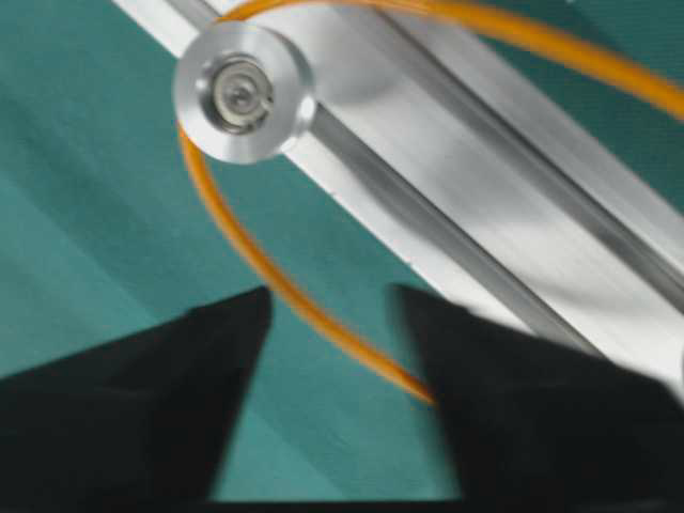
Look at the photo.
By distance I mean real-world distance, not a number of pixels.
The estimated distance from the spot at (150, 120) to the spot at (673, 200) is 6.6 inches.
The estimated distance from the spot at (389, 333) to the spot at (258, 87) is 4.1 inches.
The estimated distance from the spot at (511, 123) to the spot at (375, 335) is 3.4 inches.
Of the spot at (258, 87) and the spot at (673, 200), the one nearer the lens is the spot at (258, 87).
